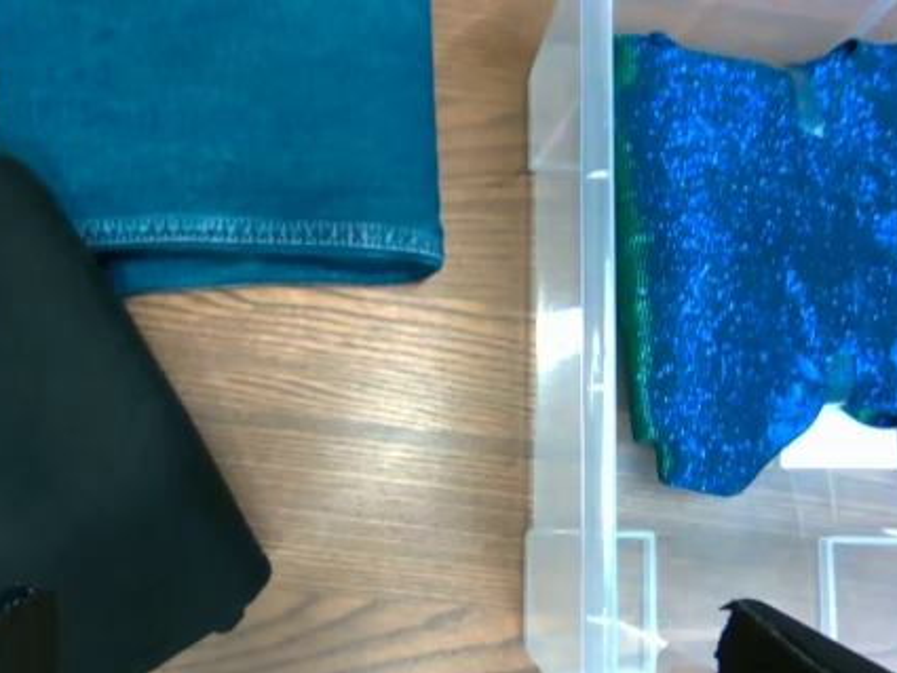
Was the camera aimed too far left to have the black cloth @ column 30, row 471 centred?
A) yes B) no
B) no
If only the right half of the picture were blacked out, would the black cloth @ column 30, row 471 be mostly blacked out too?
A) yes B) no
B) no
